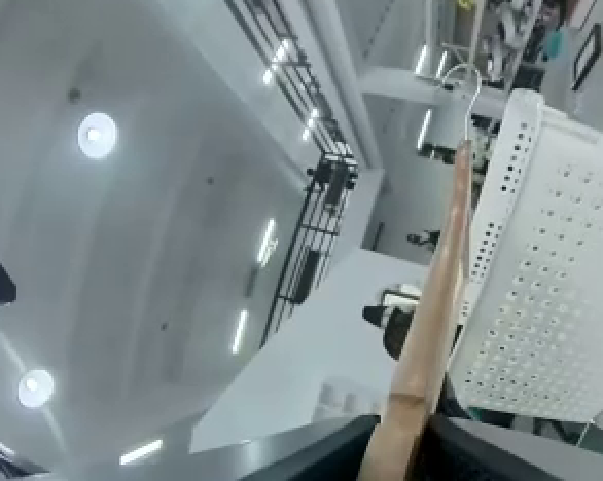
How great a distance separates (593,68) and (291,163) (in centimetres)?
760.5

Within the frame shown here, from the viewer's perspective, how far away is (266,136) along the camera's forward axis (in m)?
6.874

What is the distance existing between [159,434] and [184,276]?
3428 millimetres

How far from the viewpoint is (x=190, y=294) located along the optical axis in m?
6.526

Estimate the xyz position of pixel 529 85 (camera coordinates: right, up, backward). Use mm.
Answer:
(2427, 1859, -2701)

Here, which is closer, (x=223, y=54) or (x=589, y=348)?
(x=589, y=348)

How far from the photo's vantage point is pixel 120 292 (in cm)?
513.8

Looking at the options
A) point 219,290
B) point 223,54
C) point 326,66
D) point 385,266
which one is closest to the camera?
point 326,66

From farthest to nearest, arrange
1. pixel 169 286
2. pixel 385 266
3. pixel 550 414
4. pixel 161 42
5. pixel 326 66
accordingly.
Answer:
pixel 169 286 → pixel 161 42 → pixel 385 266 → pixel 326 66 → pixel 550 414

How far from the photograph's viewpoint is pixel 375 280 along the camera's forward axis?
11.924 feet

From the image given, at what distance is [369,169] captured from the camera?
18.020 feet

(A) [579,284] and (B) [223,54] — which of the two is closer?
(A) [579,284]

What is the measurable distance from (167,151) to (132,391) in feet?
14.176

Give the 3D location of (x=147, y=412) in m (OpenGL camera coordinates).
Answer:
(-3.255, -3.277, -5.776)

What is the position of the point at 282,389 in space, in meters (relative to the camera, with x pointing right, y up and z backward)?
(-0.301, -1.850, -3.751)

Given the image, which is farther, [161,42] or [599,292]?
[161,42]

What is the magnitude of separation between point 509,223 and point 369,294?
356.1 cm

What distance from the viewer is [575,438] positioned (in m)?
0.913

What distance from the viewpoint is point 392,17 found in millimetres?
4044

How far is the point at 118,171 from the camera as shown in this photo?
15.477ft

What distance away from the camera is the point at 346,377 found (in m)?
3.445

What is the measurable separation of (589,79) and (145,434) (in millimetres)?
7826

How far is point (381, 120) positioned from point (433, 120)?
270.5 cm
